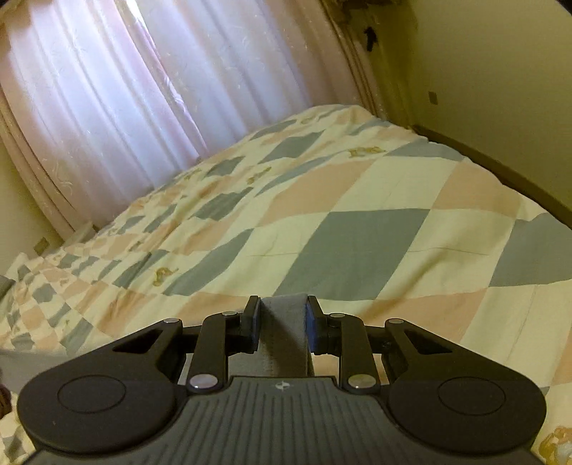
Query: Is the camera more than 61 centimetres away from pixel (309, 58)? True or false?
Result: true
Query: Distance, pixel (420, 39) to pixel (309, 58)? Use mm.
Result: 724 millimetres
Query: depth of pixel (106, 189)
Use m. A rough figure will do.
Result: That's 1.59 metres.
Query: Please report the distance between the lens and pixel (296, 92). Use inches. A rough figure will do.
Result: Somewhere near 58 inches.
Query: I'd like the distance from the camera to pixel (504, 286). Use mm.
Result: About 213 millimetres.
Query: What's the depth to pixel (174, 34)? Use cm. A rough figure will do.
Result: Somewhere near 113 centimetres.
